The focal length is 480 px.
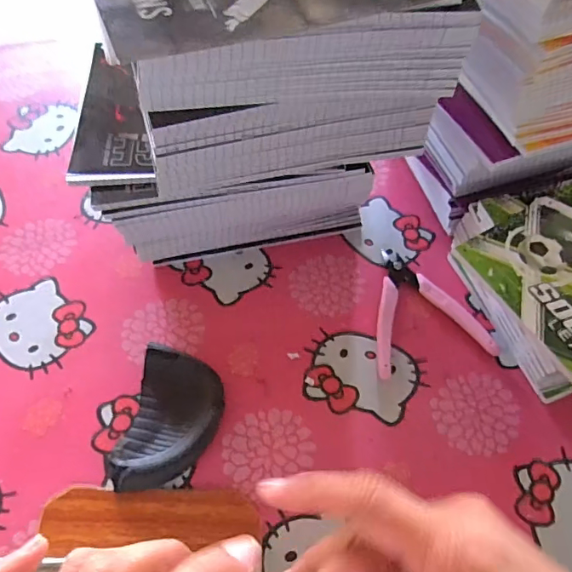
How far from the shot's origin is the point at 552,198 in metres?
0.38

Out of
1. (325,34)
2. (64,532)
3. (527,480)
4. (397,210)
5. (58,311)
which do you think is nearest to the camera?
(325,34)

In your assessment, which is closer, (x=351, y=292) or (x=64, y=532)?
(x=64, y=532)

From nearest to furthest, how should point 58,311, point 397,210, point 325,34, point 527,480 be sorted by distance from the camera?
1. point 325,34
2. point 527,480
3. point 58,311
4. point 397,210

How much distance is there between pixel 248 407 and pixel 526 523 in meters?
0.21

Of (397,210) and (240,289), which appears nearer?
(240,289)

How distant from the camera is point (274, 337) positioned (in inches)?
15.82

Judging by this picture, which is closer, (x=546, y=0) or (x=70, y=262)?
(x=546, y=0)

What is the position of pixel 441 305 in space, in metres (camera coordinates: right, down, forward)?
(0.133, 0.016, 0.414)

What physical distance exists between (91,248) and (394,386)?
11.63 inches

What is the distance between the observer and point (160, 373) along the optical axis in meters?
0.36

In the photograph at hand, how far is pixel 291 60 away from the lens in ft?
0.92

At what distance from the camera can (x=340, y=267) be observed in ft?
1.44

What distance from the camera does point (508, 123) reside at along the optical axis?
35.4 cm

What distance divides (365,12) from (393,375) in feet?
0.85

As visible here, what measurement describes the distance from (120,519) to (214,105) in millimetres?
277

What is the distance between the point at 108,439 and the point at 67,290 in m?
0.14

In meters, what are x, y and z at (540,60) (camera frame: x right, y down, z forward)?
(0.163, -0.144, 0.309)

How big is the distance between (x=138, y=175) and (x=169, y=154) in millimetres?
48

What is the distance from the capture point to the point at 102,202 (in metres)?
0.34

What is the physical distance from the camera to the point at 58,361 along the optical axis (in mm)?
389

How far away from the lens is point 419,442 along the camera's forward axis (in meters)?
0.36

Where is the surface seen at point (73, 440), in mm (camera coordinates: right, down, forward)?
(-157, 114, 356)
